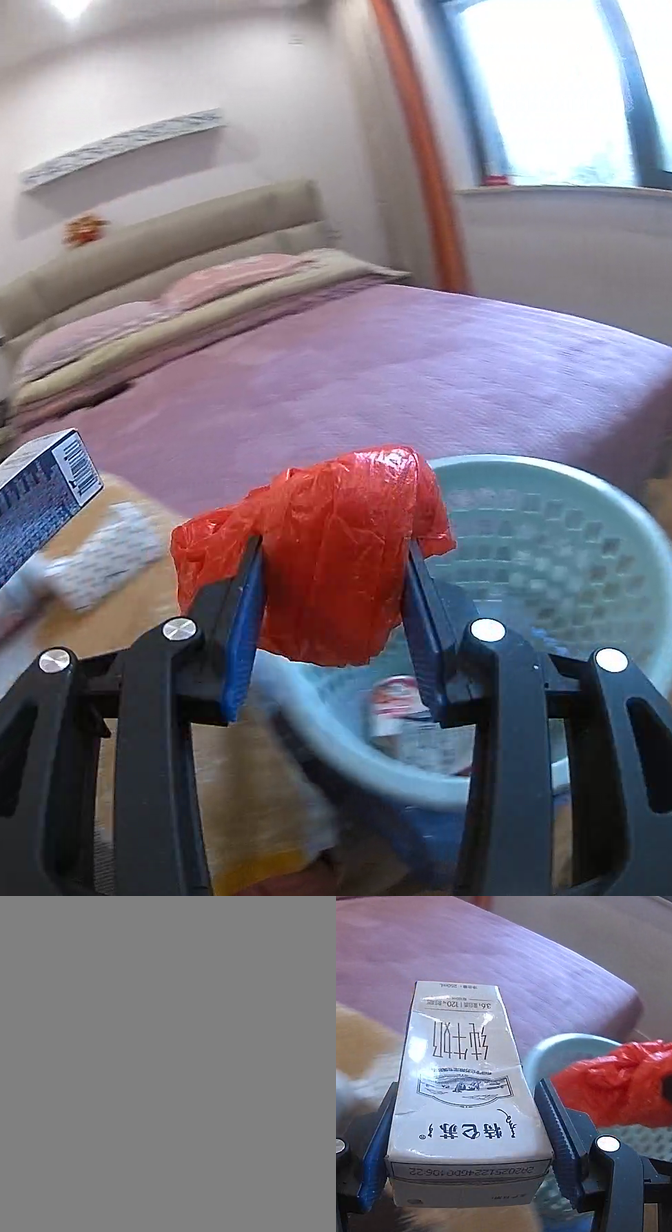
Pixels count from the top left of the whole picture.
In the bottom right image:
Q: i need the depth for pixel (600, 1054)
A: Roughly 18.3 inches.
Q: The bed near (356, 935) — depth?
A: Its depth is about 35.8 inches.
Q: how far between the bed near (356, 935) and pixel (524, 901)
A: 60.0 inches
Q: What's the range from the camera to pixel (514, 900)?
A: Close to 81.5 inches.
